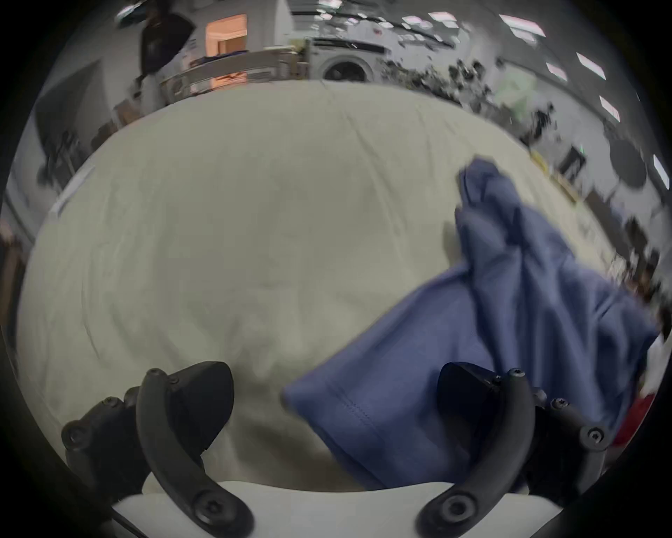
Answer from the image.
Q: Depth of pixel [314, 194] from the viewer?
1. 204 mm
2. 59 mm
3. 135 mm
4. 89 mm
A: 3
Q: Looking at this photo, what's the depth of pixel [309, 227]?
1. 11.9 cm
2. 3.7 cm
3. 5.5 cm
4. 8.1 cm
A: 1
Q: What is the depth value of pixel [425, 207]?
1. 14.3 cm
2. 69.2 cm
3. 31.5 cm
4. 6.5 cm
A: 1
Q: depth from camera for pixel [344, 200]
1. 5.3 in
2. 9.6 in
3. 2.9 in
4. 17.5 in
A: 1
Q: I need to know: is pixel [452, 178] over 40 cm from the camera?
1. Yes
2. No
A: 2
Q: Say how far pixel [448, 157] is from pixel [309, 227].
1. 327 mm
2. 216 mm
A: 2
